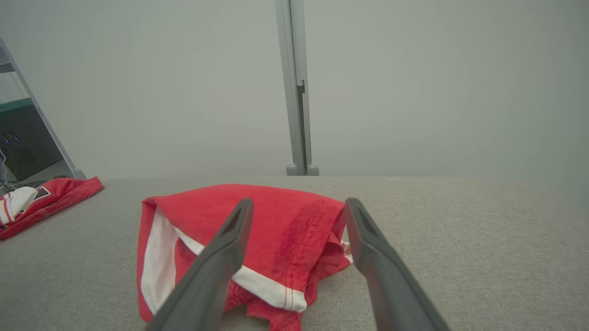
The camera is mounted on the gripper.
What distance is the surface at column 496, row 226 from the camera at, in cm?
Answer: about 27.7cm
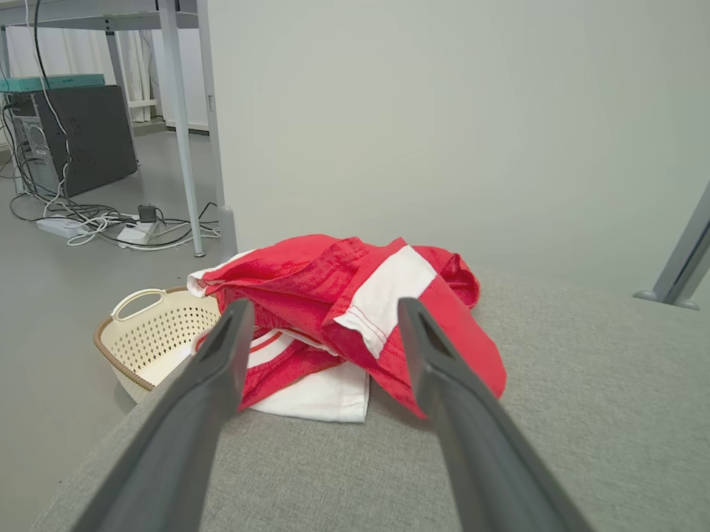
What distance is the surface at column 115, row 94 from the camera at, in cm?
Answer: about 156.4cm
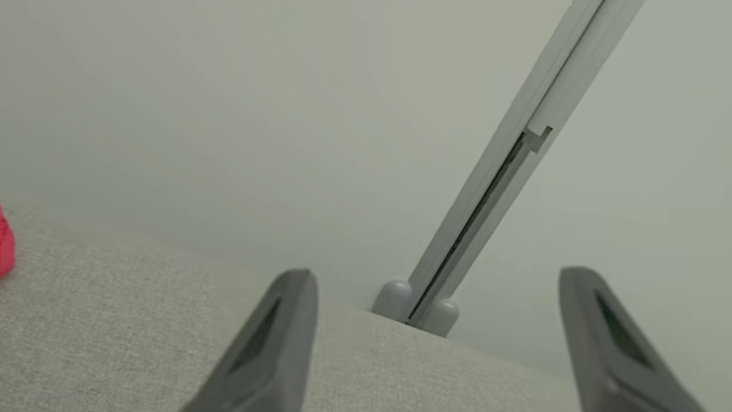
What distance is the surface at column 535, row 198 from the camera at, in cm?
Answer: about 75.0cm
